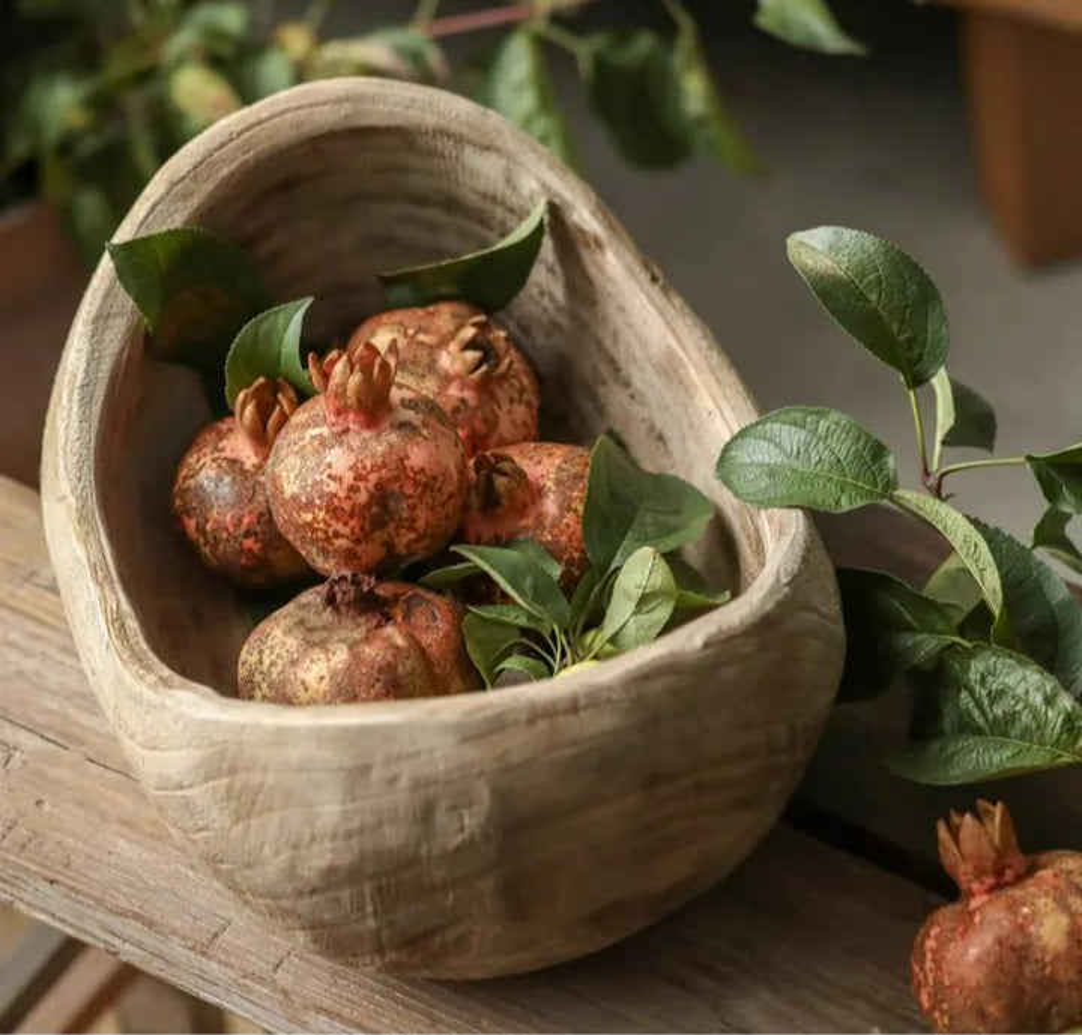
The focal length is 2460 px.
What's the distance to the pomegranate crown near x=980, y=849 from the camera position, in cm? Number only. 78.3
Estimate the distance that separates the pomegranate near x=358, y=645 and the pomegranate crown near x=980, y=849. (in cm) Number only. 21.1
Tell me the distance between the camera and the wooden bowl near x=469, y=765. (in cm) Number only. 73.8
